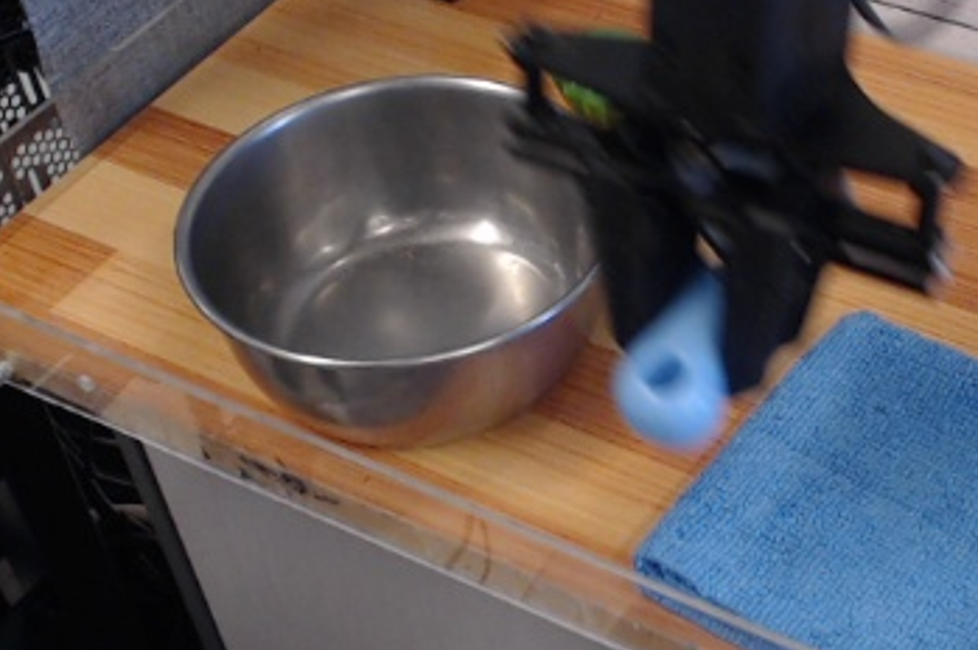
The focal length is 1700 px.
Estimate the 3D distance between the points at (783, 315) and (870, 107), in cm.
4.7
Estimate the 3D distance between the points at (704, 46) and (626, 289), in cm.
6.5
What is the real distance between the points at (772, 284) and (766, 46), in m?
0.052
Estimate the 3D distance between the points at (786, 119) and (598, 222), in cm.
4.9
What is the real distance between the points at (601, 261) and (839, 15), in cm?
7.4
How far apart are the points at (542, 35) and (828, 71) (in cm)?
6.2
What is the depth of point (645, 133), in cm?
36.1
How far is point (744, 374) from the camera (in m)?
0.375
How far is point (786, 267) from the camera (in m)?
0.351
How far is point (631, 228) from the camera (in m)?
0.364
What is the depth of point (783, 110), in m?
0.345
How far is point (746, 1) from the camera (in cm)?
32.4
